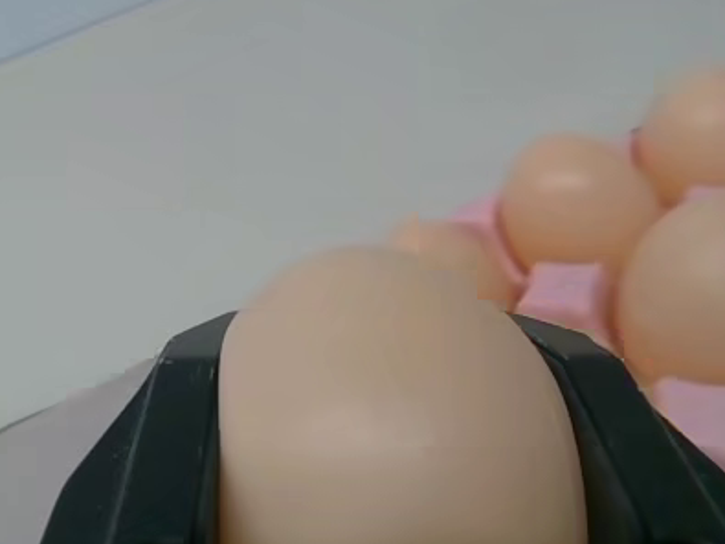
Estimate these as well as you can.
Question: Where along the depth axis is the spot at (402, 377), counting from the camera? Answer in a sentence.
Answer: As far as I can tell, the spot at (402, 377) is 66 mm from the camera.

Question: Please determine whether the spot at (590, 293) is closer to the camera than the spot at (535, 350).
Answer: No

Question: Estimate the extra distance from the camera to the spot at (13, 39) compared with the spot at (700, 199). Answer in a sentence.
Answer: Taking the spot at (700, 199) as the reference, the spot at (13, 39) is farther away by 289 mm.

Question: Give the depth of the spot at (500, 515) relative to the camera. Answer in a sentence.
Answer: As far as I can tell, the spot at (500, 515) is 62 mm from the camera.

